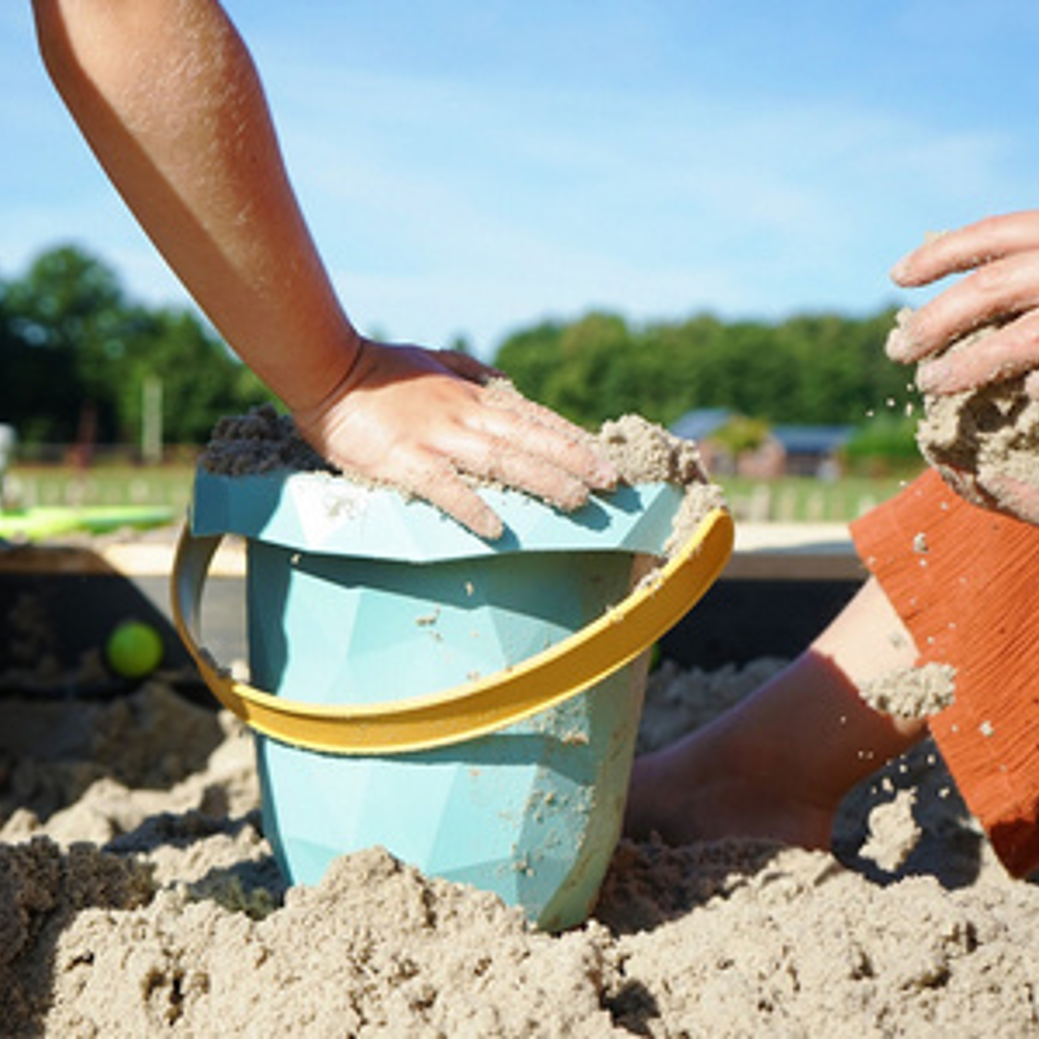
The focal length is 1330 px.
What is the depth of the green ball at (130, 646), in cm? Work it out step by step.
Edge pixels: (134, 619), (134, 680)
Real size ~ 9.7 cm
Size in the image = 680 - 619 = 61 px
Depth = focal length * real size / size in the image = 1330 * 9.7 / 61 = 211.5 cm
